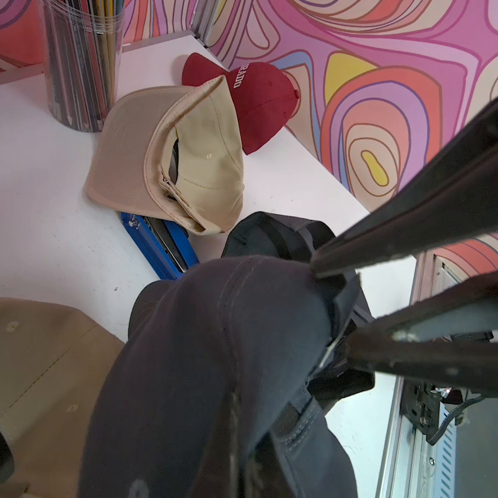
> Grasp planning: width of the beige cap located at (162,116)? Reply in plain English.
Looks like 22.3 centimeters.
> For the beige cap located at (162,116) and the pencil tub, which is farther from the camera? Reply in plain English.
The beige cap, it's more distant.
